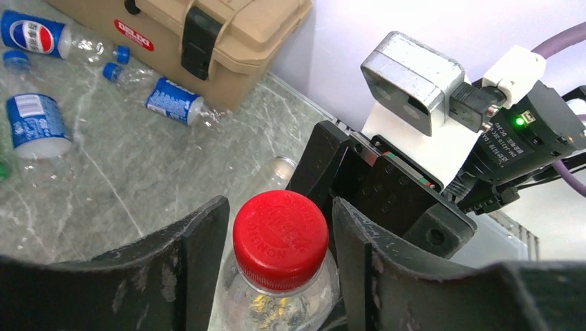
Is the red-capped bottle less than 2.6cm from where the fingers end? Reply YES or NO.
Answer: NO
What is the separation between the fingertips and the red cap (cm)? Roughly is fine. Use a full sentence.
Answer: The distance from the fingertips to the red cap is 5cm.
